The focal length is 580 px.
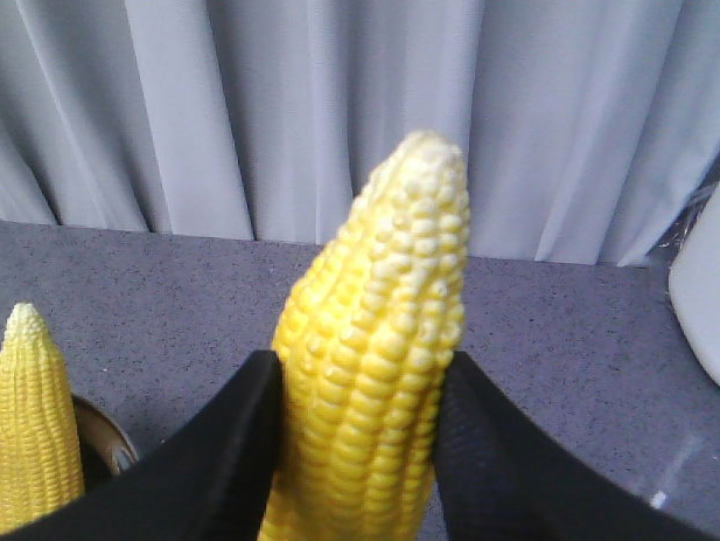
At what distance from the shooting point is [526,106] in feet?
1.864

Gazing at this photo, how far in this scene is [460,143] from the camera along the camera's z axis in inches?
22.68

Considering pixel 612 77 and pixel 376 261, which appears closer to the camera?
pixel 376 261

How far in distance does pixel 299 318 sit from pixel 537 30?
491mm

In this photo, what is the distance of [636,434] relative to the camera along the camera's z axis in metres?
0.524

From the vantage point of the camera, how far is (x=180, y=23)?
0.518 metres

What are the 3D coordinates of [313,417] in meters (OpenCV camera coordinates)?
(-0.009, 0.027, 0.108)

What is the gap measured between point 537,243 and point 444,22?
28.8 cm

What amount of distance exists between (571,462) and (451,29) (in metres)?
0.478

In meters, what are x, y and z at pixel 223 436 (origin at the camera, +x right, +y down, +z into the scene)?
(-0.019, 0.023, 0.083)

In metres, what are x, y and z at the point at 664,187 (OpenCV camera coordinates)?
(0.315, -0.086, 0.598)

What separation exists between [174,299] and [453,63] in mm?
384

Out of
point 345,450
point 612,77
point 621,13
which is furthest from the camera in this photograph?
point 612,77

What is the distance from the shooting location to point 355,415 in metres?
0.105

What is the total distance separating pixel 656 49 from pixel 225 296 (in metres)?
0.485

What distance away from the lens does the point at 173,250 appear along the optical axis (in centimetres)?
69.9

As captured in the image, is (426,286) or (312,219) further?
(312,219)

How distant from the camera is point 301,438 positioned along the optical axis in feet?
0.364

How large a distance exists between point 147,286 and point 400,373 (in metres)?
0.607

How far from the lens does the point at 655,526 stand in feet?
0.207

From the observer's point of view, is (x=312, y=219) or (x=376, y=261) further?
(x=312, y=219)

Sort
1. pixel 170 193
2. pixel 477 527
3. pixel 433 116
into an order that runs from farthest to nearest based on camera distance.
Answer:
pixel 170 193
pixel 433 116
pixel 477 527

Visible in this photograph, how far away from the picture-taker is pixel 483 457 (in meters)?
0.084
